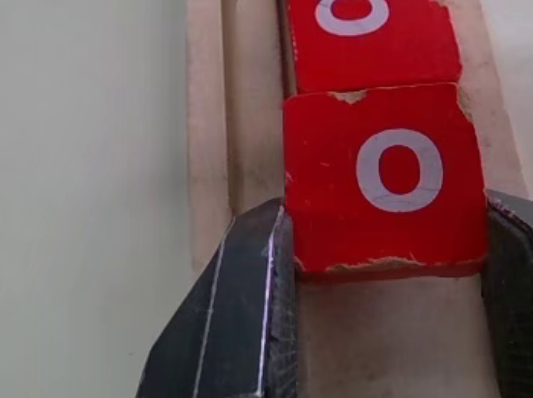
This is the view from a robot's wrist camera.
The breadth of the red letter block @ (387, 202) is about 1.2 inches.
